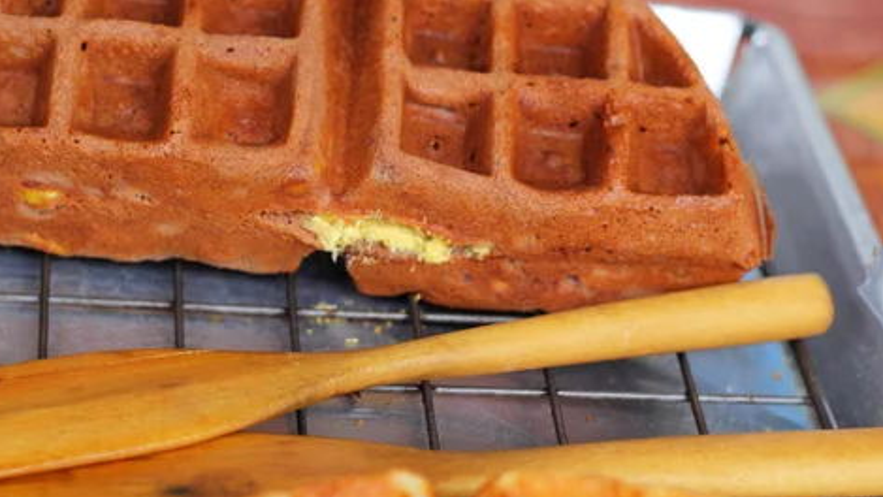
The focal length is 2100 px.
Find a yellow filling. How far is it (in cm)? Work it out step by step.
Position in the image: (386, 238)
Endpoints: (304, 224), (488, 253)
Size in pixels = sqrt((488 - 304)^2 + (253 - 224)^2) = 186 px
Actual size ≈ 3.8 cm
Depth = focal length * actual size / size in pixels = 2100 * 3.8 / 186 = 42.9 cm
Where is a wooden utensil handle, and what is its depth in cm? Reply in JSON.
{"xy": [738, 464], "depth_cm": 38.4}
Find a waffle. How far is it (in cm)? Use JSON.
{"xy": [337, 108], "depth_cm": 43.2}
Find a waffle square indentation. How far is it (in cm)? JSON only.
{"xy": [251, 0], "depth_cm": 44.9}
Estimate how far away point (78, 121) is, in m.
0.419
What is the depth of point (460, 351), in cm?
40.9
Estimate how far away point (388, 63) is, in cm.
43.1
